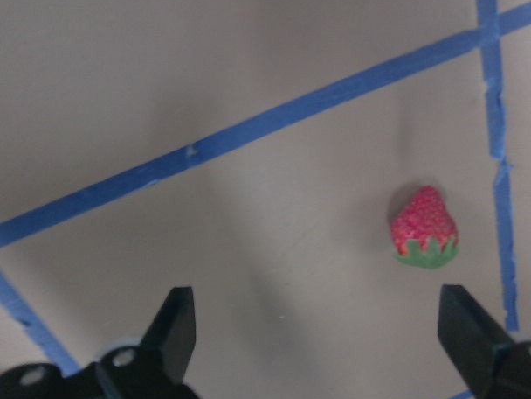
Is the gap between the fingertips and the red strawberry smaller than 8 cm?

yes

